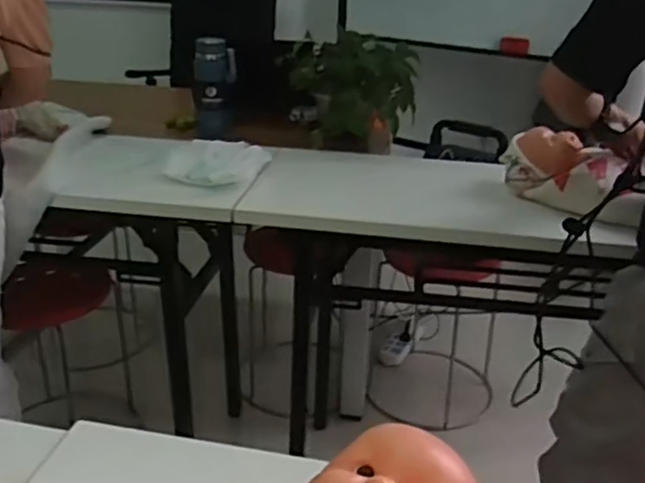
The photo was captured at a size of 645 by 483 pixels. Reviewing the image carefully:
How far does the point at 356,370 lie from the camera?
1.788 metres

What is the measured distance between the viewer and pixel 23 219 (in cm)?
120.8

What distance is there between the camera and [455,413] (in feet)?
6.611

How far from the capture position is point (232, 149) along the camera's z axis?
54.80 inches

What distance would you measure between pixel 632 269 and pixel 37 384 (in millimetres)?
1497

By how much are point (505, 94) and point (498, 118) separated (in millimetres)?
85

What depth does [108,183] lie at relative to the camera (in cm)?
123.6

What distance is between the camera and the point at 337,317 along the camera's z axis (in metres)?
1.703

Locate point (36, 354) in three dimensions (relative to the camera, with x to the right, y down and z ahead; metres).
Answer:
(-0.762, 0.302, 1.748)

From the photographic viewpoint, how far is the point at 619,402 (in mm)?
966

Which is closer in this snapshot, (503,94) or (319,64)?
(319,64)

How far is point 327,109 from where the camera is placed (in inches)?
58.52

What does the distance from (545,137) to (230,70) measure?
774mm

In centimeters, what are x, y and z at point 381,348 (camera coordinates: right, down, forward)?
(19.6, 35.9, 219.8)

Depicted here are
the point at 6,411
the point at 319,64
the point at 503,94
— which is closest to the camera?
the point at 6,411

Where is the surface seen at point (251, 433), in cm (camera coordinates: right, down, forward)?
(-20.4, 55.5, 189.3)

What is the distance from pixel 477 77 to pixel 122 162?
58.15 inches

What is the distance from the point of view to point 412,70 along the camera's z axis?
149.2 centimetres

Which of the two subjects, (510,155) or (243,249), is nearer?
(510,155)

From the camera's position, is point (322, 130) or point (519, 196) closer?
point (519, 196)

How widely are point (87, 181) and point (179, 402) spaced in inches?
19.47

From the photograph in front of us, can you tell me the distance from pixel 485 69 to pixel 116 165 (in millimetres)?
1492

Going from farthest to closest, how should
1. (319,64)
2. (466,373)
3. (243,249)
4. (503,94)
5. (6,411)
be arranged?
(503,94)
(466,373)
(243,249)
(319,64)
(6,411)
